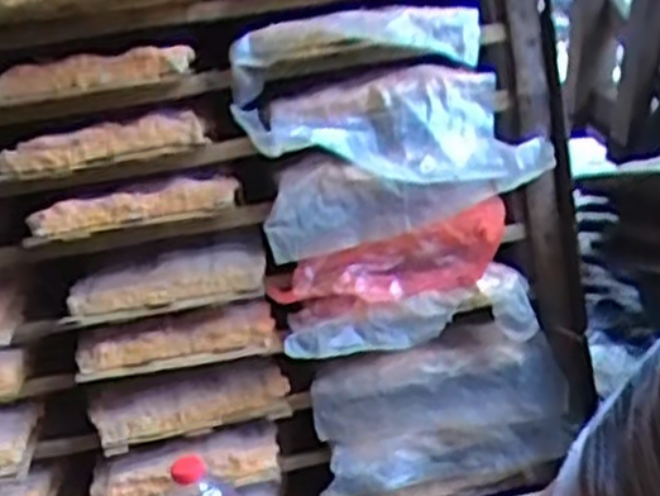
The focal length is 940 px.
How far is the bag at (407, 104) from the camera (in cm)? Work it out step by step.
Edge pixels: (249, 141), (548, 141)
Physical span ~ 32.4 cm
Span in pixels = 548 - 249 = 299 px
Distance = focal length * physical span / span in pixels = 940 * 32.4 / 299 = 101.9 cm
